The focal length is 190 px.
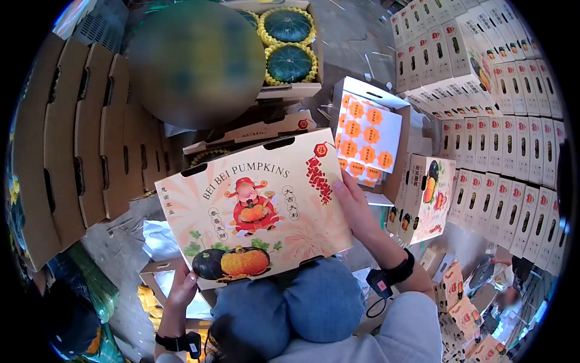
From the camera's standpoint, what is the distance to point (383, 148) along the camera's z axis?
1.787 ft

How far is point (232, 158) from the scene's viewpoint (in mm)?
269

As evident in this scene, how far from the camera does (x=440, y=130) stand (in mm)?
599

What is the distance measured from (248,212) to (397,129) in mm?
546

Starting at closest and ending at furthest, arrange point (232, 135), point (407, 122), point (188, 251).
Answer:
point (188, 251) < point (232, 135) < point (407, 122)

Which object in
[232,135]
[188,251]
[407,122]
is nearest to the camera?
[188,251]

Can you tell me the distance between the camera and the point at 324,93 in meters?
0.533

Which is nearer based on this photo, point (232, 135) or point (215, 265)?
point (215, 265)

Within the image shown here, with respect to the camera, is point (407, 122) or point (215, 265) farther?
point (407, 122)

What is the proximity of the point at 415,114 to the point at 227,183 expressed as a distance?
0.725 m

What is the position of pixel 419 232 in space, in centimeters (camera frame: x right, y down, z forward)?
(46.3, 16.0, 51.8)

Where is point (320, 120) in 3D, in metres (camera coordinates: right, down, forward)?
(0.101, -0.206, 0.549)

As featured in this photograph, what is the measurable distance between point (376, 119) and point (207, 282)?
2.107 feet

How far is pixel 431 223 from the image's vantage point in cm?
51.9

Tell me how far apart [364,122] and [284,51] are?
38.0 centimetres

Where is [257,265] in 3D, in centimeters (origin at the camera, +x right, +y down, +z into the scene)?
(-5.4, 13.7, 30.2)

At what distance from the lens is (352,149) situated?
1.805ft

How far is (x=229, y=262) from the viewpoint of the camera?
294mm

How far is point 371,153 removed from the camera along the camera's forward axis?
21.60 inches

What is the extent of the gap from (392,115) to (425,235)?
0.449 metres

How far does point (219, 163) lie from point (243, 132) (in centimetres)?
15.3

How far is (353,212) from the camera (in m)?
0.286
